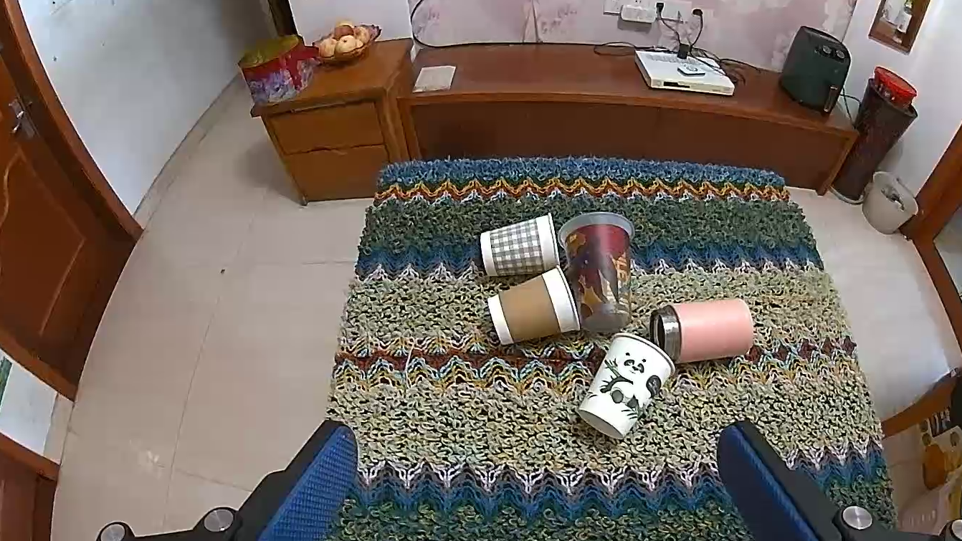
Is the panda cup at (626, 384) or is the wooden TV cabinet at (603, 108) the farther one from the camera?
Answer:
wooden TV cabinet
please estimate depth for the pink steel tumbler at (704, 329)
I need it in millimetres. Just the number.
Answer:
428
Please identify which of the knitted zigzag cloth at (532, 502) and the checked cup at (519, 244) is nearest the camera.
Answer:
knitted zigzag cloth
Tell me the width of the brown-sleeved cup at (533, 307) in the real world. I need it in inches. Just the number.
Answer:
3.2
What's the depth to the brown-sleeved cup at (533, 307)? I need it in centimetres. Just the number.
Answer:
44.1
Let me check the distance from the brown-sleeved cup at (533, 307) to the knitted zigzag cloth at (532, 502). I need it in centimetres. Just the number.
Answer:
19.3
